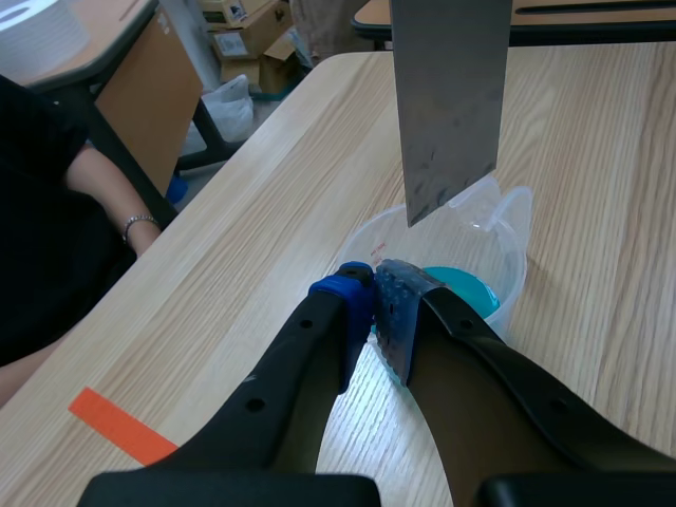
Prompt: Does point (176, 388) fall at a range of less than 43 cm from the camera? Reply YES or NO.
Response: YES

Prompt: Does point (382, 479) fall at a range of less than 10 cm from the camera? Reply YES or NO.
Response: NO

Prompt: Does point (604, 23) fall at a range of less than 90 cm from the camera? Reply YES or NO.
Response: YES

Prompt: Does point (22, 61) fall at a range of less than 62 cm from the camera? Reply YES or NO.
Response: NO

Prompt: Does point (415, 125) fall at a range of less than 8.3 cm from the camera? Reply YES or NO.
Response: NO

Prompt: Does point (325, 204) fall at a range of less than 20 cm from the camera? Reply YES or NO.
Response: NO

